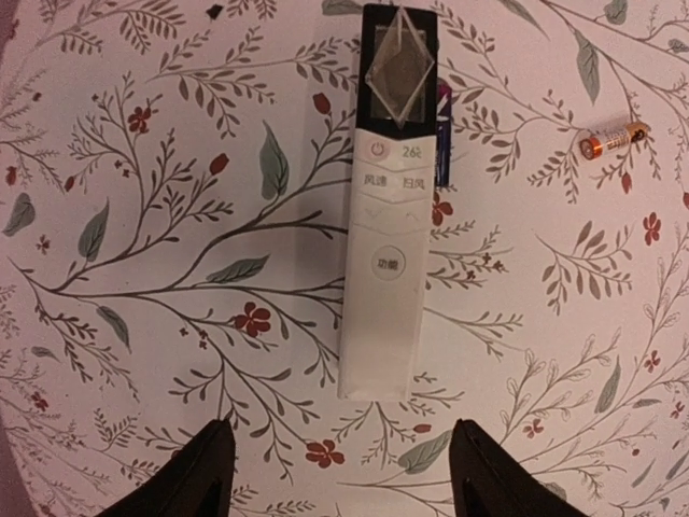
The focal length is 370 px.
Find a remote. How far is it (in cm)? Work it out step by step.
Pixel: (391, 205)
Opposite edges: (351, 201), (430, 206)
Size in the image = √((430 - 351)² + (206 - 201)²) = 79 px
Physical size ≈ 2.7 cm
Distance from the camera = focal length × physical size / size in the image = 370 × 2.7 / 79 = 12.6 cm
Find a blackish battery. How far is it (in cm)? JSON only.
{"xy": [446, 102], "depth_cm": 13.6}
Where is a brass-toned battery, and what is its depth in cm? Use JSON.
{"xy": [596, 145], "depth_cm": 13.4}
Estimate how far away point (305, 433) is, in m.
0.160
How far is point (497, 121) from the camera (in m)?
0.144
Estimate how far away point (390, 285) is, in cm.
12.7
